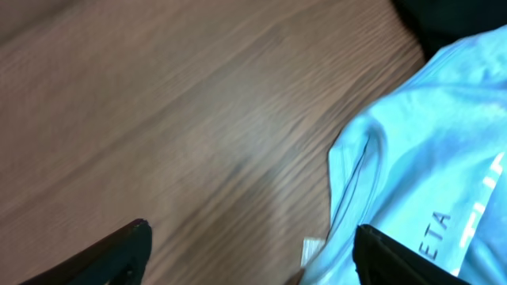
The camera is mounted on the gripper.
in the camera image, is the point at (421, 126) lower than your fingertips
no
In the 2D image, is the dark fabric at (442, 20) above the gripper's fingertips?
yes
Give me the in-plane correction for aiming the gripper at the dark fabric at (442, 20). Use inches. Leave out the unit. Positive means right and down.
[+8.2, -2.7]
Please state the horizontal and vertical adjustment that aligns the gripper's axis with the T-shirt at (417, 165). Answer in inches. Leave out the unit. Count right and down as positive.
[+6.0, +2.0]
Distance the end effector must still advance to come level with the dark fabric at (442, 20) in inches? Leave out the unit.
9.5
